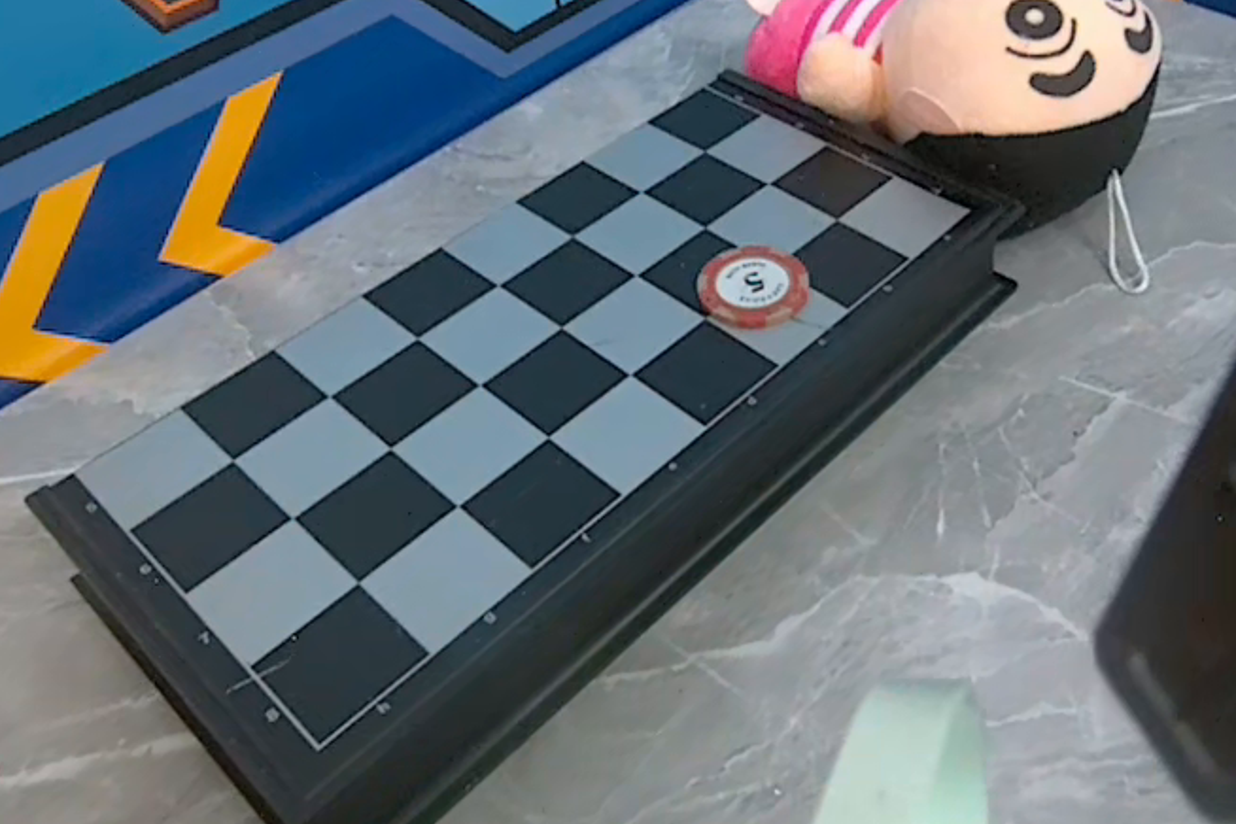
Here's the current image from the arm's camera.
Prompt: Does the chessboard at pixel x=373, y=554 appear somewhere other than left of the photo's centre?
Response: No

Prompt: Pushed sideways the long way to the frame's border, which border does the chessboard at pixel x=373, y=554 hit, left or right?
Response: Right

